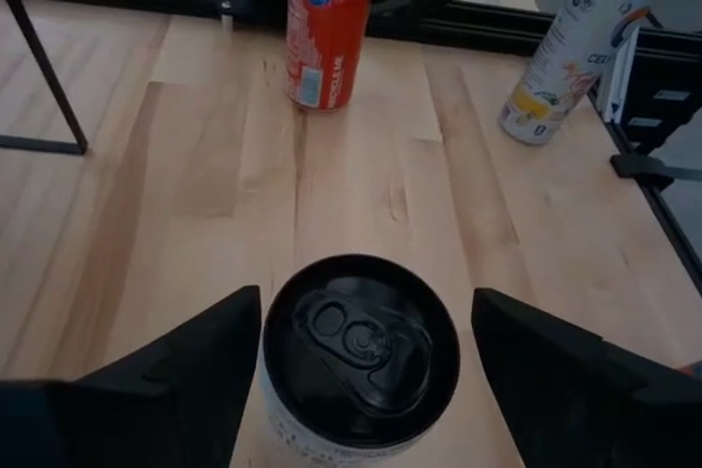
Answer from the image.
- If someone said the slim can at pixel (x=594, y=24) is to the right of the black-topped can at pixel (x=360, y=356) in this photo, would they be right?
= yes
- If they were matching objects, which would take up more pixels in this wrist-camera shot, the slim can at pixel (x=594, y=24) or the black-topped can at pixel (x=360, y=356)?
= the black-topped can
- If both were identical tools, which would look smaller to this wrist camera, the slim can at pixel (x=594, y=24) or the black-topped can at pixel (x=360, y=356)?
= the slim can
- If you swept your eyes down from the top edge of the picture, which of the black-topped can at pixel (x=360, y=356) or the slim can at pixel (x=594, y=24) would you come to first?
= the slim can
